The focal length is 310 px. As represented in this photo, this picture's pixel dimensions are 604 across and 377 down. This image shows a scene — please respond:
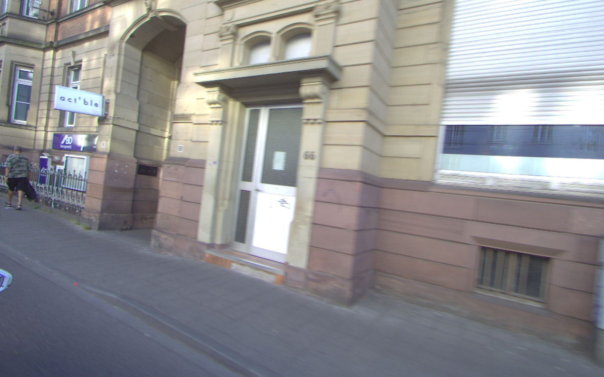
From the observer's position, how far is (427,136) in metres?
4.67

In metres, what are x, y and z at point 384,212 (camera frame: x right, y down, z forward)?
(1.29, 0.23, 4.92)

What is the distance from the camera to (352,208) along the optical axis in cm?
423

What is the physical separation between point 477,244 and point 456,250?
0.90 feet

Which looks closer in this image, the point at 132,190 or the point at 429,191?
the point at 429,191

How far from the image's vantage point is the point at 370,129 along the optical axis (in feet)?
14.5

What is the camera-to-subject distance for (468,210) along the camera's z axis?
14.1 ft

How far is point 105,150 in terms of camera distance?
7.72 m

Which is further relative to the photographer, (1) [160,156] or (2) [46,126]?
(2) [46,126]

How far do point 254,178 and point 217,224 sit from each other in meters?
1.06

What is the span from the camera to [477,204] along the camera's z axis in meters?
4.27

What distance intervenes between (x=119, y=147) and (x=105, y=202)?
1.35 meters

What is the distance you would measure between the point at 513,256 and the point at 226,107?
498 cm

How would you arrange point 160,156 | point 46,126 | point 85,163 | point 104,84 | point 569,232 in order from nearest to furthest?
1. point 569,232
2. point 104,84
3. point 160,156
4. point 85,163
5. point 46,126

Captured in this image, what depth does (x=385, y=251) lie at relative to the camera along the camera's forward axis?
4.87 m

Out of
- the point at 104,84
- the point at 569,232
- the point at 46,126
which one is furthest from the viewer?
the point at 46,126

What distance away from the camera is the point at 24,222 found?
24.4ft

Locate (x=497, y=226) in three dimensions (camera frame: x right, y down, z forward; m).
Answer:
(2.58, 0.38, 4.11)

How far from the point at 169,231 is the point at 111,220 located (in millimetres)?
2583

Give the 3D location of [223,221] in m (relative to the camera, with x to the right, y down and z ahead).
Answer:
(-1.43, 0.42, 5.59)

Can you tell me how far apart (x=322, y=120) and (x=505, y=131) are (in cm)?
258

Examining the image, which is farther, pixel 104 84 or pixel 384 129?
pixel 104 84

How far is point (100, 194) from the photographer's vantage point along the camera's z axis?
761cm
